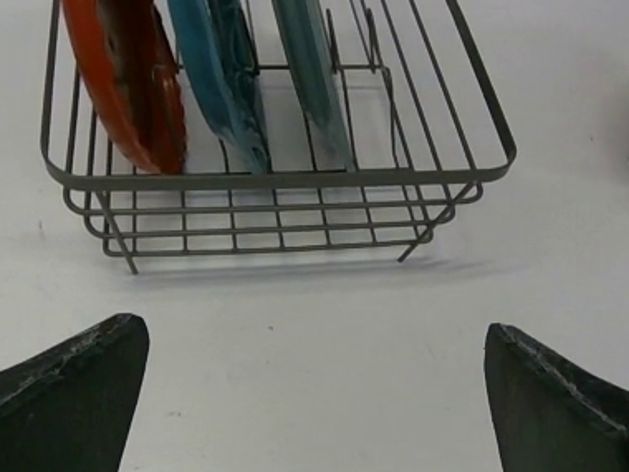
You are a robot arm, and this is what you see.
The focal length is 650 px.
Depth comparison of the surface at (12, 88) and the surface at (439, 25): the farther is the surface at (439, 25).
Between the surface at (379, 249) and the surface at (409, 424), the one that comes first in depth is the surface at (409, 424).
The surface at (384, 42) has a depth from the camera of 23 inches.
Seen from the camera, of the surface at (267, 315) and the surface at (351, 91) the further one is the surface at (351, 91).
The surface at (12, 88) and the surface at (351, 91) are 10 inches apart.
